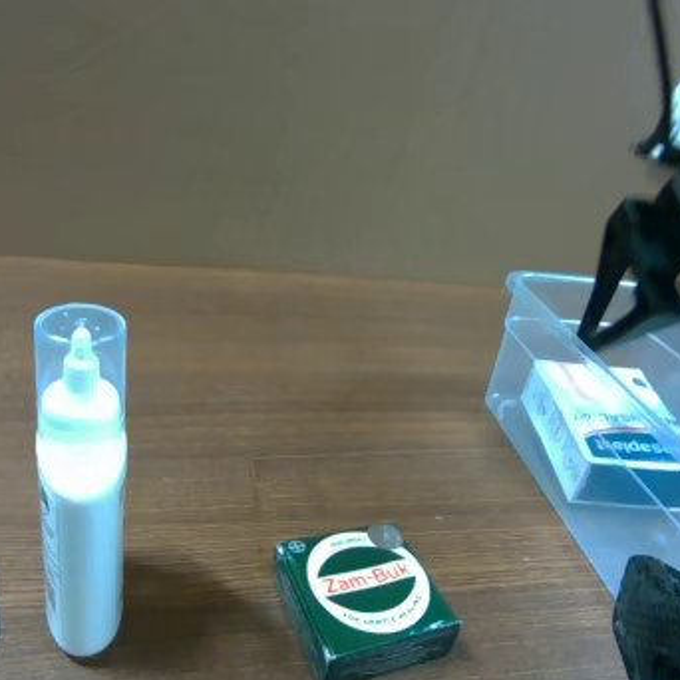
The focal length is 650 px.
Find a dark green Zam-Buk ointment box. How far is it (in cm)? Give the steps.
Pixel: (376, 623)
Endpoints: (348, 531), (388, 671)
Size in pixels = √((388 − 348)² + (671 − 531)²) = 146 px
Physical size ≈ 6.2 cm
Depth = focal length × physical size / size in pixels = 650 × 6.2 / 146 = 27.6 cm
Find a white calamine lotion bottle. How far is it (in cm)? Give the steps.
Pixel: (80, 331)
Endpoints: (40, 481), (124, 481)
Size in pixels = 124 − 40 = 84 px
Physical size ≈ 2.7 cm
Depth = focal length × physical size / size in pixels = 650 × 2.7 / 84 = 20.9 cm
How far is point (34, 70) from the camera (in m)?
0.505
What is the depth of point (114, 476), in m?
0.218
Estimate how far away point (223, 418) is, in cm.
41.5
